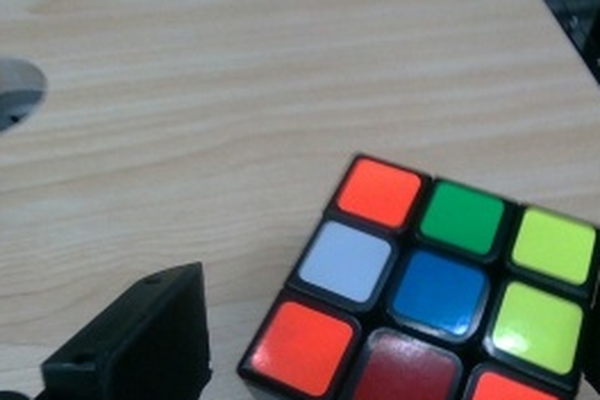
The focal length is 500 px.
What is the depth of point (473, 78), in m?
0.21
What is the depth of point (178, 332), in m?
0.09
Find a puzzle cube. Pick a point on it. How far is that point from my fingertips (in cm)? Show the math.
Where the fingertips would meet: at (386, 298), depth ≈ 11.2 cm
Puzzle cube: at (412, 360), depth ≈ 7.9 cm
Ahead = object depth − fingertip depth = 7.9 − 11.2 = -3.3 cm
Right of the fingertips ≈ 0.2 cm
Down from the fingertips ≈ 0.8 cm
Total distance = √(ahead² + right² + down²) = √((-3.3)² + 0.2² + 0.8²) = 3.4 cm
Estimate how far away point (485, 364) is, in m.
0.08
